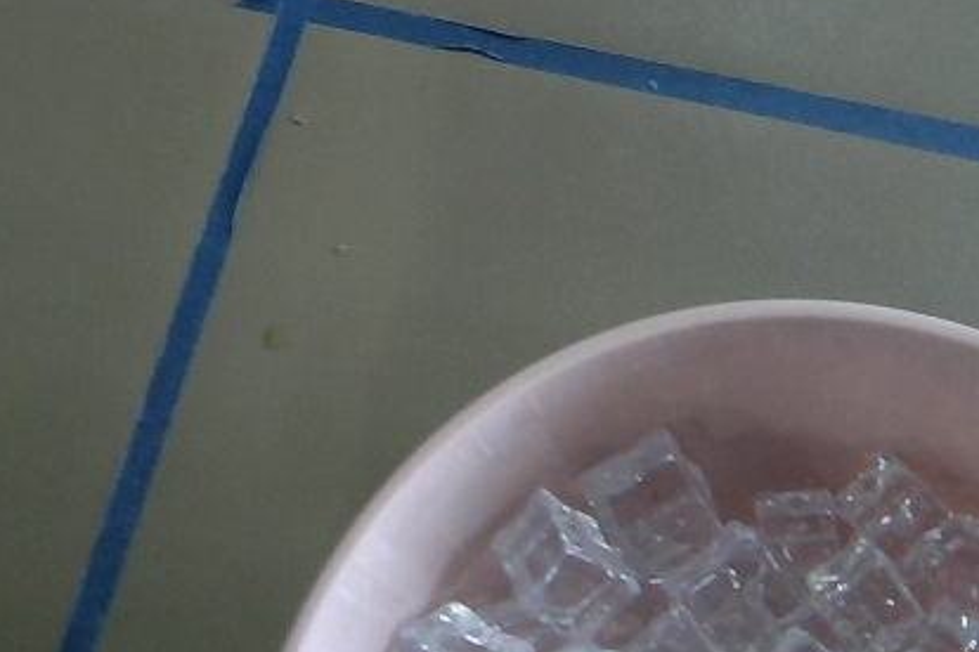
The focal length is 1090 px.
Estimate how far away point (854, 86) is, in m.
0.319
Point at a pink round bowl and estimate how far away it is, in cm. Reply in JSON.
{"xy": [781, 393], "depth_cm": 23.1}
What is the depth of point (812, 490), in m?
0.254
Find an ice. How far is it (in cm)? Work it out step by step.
Pixel: (571, 577)
Edge pixels: (518, 517), (606, 618)
Size in the image = √((606 - 518)² + (618 - 517)²) = 134 px
Real size ≈ 3.0 cm
Distance = focal length · real size / size in the image = 1090 · 3.0 / 134 = 24.4 cm
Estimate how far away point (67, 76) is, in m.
0.344
